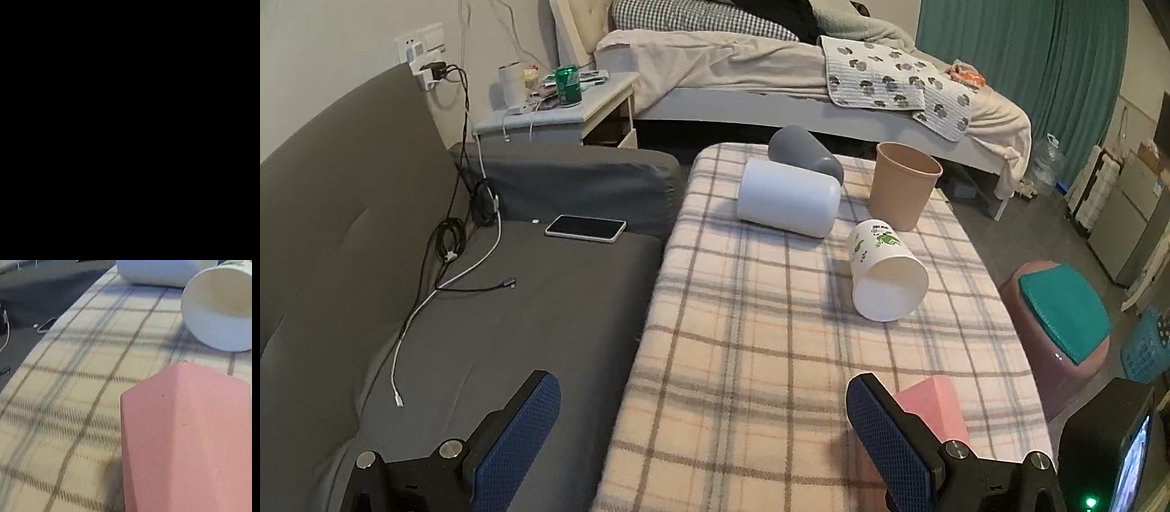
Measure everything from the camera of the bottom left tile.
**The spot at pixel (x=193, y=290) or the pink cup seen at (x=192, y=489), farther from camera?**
the spot at pixel (x=193, y=290)

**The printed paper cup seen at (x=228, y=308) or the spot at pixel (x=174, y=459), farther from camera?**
the printed paper cup seen at (x=228, y=308)

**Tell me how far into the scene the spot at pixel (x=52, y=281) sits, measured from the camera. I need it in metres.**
0.705 metres

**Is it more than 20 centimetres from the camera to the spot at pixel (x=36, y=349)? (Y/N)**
Y

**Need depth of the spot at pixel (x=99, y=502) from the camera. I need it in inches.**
6.1 inches

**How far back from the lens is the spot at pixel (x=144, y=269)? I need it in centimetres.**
30.9 centimetres

